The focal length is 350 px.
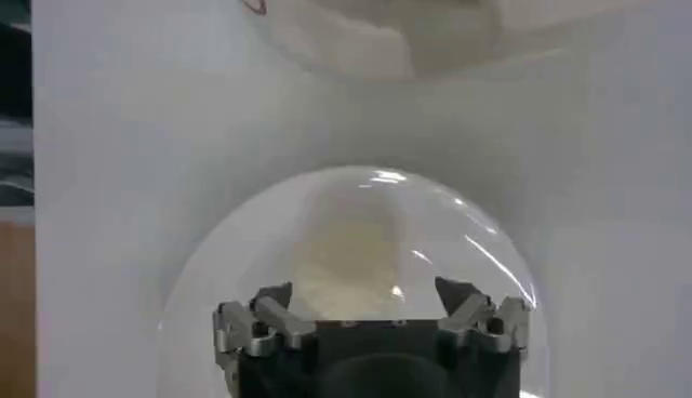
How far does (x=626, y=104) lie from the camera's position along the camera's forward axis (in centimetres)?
31.7

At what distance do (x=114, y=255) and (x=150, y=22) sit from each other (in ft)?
0.630

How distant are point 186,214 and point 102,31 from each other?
0.163 meters

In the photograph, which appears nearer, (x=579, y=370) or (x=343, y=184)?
(x=343, y=184)

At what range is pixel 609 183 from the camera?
0.315 m

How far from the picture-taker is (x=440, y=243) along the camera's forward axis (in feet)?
0.950

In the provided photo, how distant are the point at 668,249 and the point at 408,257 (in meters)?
0.246

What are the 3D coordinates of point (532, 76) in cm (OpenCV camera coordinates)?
(16.3, -11.3, 31.0)

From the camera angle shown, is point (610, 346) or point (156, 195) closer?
point (156, 195)

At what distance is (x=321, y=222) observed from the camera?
11.05 inches

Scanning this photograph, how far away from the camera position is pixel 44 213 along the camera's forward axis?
27.8 centimetres

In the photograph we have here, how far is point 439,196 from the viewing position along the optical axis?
27.9 centimetres

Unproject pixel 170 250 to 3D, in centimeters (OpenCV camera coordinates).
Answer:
(-14.5, 3.7, 28.5)

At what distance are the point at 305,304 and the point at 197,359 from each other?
0.306 ft

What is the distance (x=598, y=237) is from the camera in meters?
0.314

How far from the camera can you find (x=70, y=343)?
27.9cm

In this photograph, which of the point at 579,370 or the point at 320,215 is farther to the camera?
the point at 579,370

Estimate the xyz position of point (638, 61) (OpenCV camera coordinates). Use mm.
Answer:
(265, -131, 318)

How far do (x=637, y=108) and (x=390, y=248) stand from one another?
0.858 feet

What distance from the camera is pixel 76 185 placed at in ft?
0.918

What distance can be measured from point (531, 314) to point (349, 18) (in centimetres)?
29.0
